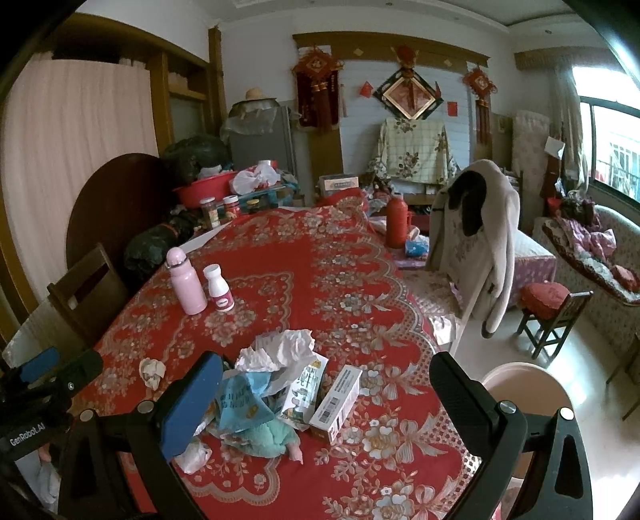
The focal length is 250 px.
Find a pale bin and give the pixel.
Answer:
(528,394)

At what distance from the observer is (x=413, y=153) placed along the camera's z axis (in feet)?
8.05

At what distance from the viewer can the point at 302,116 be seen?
2.29m

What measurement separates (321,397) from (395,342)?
17.0cm

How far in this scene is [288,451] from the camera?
10.67 inches

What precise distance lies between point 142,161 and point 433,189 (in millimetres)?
3083

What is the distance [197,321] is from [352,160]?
267.1 centimetres

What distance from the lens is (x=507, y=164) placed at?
247.1 cm

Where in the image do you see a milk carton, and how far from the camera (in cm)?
[304,386], 31.6 cm

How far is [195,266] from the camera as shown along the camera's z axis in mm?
793

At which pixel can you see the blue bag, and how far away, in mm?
(240,404), 274 mm

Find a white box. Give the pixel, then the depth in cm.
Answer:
(338, 402), 28.3 cm

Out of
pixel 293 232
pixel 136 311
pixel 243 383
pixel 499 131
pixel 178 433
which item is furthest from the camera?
pixel 499 131

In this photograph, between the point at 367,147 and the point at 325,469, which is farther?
the point at 367,147

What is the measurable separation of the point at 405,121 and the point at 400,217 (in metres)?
1.84

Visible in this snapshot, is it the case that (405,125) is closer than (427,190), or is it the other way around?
(405,125)

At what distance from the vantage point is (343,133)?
2.44 meters

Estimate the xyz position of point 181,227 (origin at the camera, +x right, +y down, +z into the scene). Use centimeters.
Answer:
(-77.7, -31.4, 118.7)

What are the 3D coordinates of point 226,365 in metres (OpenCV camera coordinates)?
(-0.164, 0.140, 0.388)

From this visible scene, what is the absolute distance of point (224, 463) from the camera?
25.4 cm

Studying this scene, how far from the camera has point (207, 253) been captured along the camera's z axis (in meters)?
0.87
